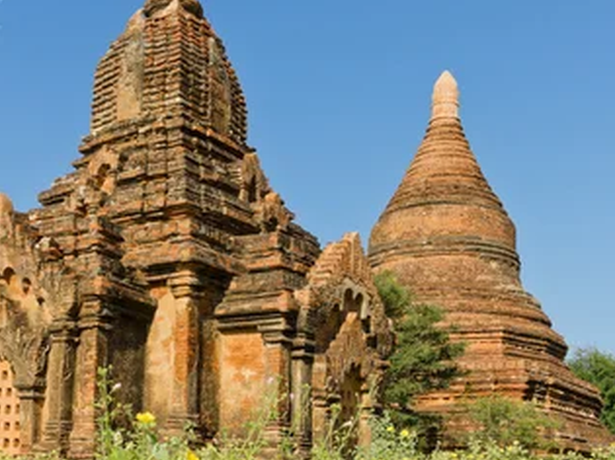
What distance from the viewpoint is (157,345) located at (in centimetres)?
1458

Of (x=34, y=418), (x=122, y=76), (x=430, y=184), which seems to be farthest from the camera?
(x=430, y=184)

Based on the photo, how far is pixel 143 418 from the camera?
592cm

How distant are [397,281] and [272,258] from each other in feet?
40.2

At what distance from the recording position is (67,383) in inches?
540

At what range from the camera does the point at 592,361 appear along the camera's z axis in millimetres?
45900

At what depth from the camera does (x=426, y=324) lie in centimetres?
2340

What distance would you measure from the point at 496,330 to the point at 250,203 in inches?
440

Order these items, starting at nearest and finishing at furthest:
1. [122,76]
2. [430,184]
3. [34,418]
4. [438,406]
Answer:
[34,418], [122,76], [438,406], [430,184]

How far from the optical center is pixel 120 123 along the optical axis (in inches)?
667

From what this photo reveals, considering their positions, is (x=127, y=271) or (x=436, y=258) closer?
(x=127, y=271)

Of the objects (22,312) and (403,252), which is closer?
(22,312)

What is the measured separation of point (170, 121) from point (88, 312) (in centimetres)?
378

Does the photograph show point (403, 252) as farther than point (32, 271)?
Yes

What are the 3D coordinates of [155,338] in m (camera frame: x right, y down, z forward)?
(-2.11, 1.50, 14.62)

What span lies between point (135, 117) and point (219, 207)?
2.72 metres

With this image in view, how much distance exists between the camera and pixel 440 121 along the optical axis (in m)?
31.2

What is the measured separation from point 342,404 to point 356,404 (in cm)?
41

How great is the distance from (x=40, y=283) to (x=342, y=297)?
13.9 feet

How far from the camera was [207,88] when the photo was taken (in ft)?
56.4

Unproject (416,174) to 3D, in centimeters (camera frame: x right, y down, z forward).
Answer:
(304, -156, 3011)

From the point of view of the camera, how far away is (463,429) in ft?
77.2

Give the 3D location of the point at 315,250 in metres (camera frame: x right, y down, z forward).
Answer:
(0.12, 0.32, 16.96)
